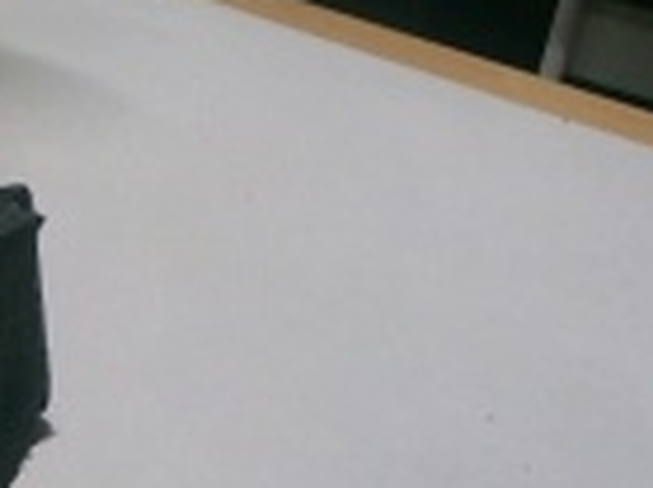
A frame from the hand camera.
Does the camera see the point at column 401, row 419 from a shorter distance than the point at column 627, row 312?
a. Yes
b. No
a

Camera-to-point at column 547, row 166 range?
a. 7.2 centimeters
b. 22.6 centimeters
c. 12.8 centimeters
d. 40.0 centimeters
d

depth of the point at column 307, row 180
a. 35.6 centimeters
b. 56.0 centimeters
a

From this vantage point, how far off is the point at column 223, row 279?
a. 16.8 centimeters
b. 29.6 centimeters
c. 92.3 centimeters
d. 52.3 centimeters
b

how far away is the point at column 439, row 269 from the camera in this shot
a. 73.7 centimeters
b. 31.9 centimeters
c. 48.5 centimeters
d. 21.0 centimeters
b

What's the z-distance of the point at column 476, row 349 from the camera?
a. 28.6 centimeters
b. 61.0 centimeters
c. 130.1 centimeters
a

